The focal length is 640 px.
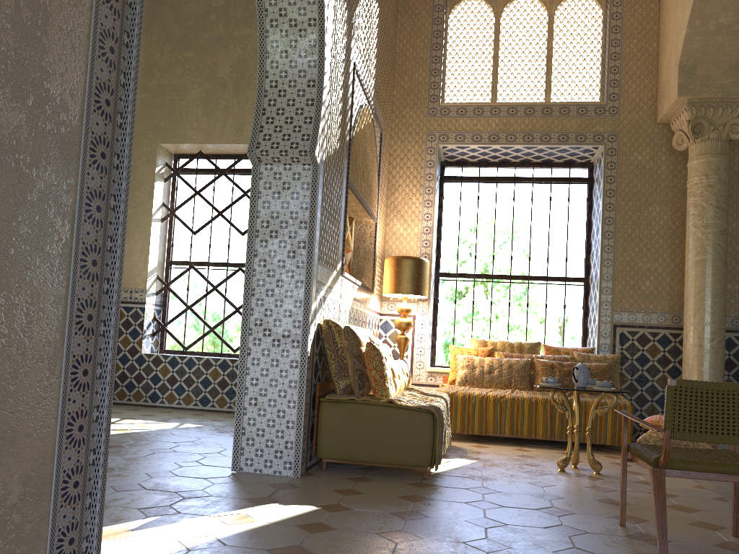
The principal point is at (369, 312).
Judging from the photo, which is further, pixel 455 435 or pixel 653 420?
pixel 455 435

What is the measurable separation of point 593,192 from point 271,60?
7.23 m

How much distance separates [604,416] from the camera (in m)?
9.28

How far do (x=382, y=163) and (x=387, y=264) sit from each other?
176cm

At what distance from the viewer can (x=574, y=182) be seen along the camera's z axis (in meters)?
11.8

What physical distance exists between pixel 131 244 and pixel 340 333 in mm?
6845

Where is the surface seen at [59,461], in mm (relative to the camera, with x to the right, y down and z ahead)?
(-1255, 602, 2588)

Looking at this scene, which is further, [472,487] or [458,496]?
[472,487]

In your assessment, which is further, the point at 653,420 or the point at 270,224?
the point at 653,420

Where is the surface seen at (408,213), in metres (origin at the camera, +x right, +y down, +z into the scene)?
(0.70, -1.76, 11.30)

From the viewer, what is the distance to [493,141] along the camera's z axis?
11.1 meters

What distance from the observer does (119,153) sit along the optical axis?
9.59 ft

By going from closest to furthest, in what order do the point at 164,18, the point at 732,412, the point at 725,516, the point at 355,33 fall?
the point at 732,412 < the point at 725,516 < the point at 355,33 < the point at 164,18

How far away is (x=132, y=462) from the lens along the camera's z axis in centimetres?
654

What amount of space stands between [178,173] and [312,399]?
7831 mm

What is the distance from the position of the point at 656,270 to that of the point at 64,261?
9996 mm

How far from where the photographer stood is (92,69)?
2681mm

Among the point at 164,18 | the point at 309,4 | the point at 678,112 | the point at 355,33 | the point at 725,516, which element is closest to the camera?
the point at 725,516

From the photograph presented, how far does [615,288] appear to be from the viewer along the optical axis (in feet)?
35.0

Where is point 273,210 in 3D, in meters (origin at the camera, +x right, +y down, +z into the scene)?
(-0.96, -1.03, 6.44)

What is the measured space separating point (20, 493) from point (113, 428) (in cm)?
685

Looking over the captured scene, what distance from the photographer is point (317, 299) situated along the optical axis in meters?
6.68

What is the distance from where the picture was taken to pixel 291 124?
6.40 meters
